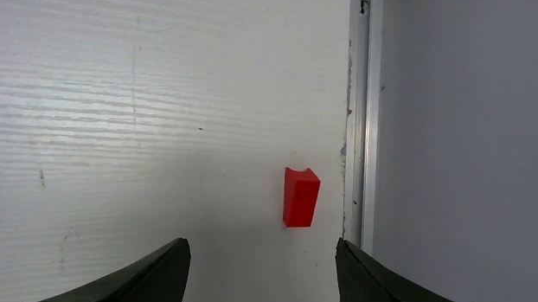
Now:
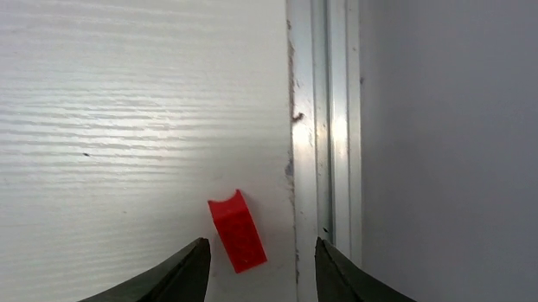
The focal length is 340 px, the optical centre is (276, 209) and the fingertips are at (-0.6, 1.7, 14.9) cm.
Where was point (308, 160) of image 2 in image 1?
[351, 146]
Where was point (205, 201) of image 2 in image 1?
[283, 167]
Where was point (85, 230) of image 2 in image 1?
[193, 187]
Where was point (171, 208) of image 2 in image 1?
[258, 173]
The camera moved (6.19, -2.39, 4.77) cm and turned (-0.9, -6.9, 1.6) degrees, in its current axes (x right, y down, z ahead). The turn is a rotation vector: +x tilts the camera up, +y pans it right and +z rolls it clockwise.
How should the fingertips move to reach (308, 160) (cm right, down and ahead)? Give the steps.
Match in image 1: (351, 146)
Lens distortion: small
Corrected for the turn = (351, 146) rotated by (0.9, 6.9, -1.6) degrees = (394, 135)
Parallax in x = 394 - 308 = 86 px
Pixels from centre = 394 - 276 = 118 px
Depth = (focal length * move right - pixels from centre * move ahead) / parallax = (340 * 6.19 - 118 * 4.77) / 86 = (2104.6 - 562.86) / 86 = 1541.74 / 86 = 17.9 cm
Right of the camera = (x - centre x) * depth / focal length = (308 - 276) * 17.9 / 340 = 1.7 cm
Down from the camera = (y - centre y) * depth / focal length = (160 - 209) * 17.9 / 340 = -2.6 cm
Offset = (right, down, depth) - fingertips = (1.7, -2.6, 17.9) - (-0.6, 1.7, 14.9) = (2.3, -4.3, 3.0) cm
Between the fingers? no
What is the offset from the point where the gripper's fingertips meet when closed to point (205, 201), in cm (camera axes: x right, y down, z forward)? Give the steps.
Match in image 1: (283, 167)
Lens distortion: small
Corrected for the turn = (283, 167) rotated by (0.9, 6.9, -1.6) degrees = (323, 160)
Parallax in x = 323 - 205 = 118 px
Pixels from centre = 323 - 276 = 47 px
Depth = (focal length * move right - pixels from centre * move ahead) / parallax = (340 * 6.19 - 47 * 4.77) / 118 = (2104.6 - 224.19) / 118 = 1880.41 / 118 = 15.9 cm
Right of the camera = (x - centre x) * depth / focal length = (205 - 276) * 15.9 / 340 = -3.3 cm
Down from the camera = (y - centre y) * depth / focal length = (201 - 209) * 15.9 / 340 = -0.4 cm
Offset = (right, down, depth) - fingertips = (-3.3, -0.4, 15.9) - (-0.6, 1.7, 14.9) = (-2.7, -2.1, 1.0) cm
Between the fingers? no
